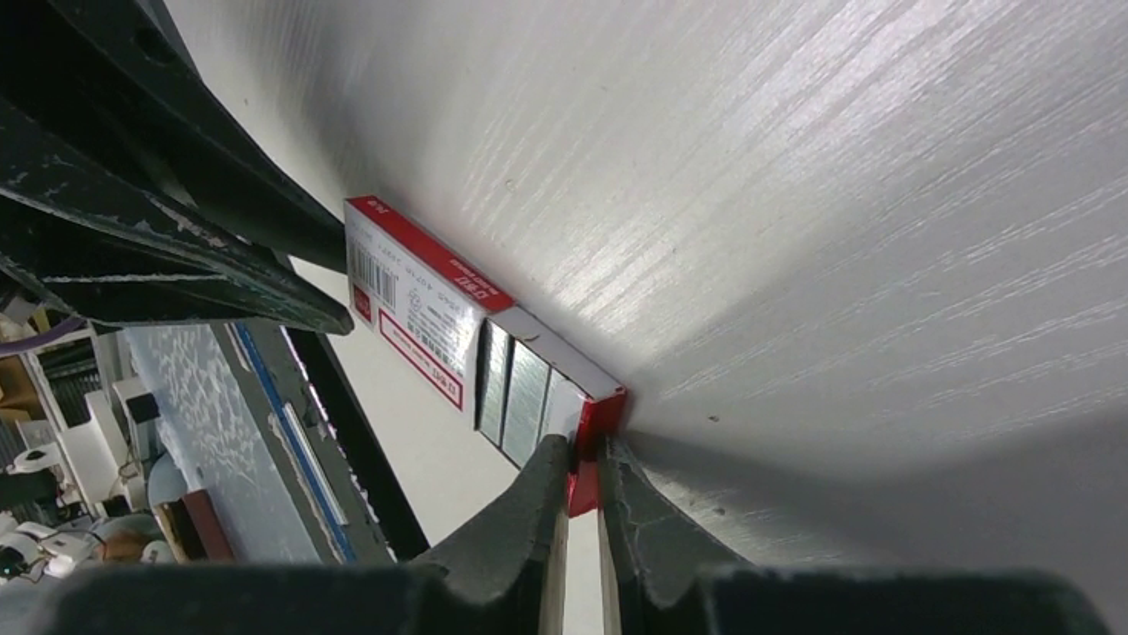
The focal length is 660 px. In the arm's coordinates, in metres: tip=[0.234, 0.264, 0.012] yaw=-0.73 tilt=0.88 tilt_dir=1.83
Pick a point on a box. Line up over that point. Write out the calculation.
Box: pixel (512, 376)
Where the gripper would land: (581, 444)
Error right in the picture: about -0.021 m
Error up in the picture: about 0.010 m
Picture right, in the arm's axes = (cos(yaw), sin(yaw)) = (cos(-0.73), sin(-0.73)) = (0.745, -0.667)
Picture up, in the arm's axes = (-sin(yaw), cos(yaw)) = (0.667, 0.745)
Move = error right * picture right + error up * picture up = -0.021 * (0.745, -0.667) + 0.010 * (0.667, 0.745) = (-0.009, 0.021) m
New position = tip + move = (0.234, 0.264) + (-0.009, 0.021) = (0.225, 0.285) m
Length of the move = sqrt((-0.009)^2 + 0.021^2) = 0.023 m
Lined up before moving (within 0.02 m)? 0.023 >= 0.02, so no
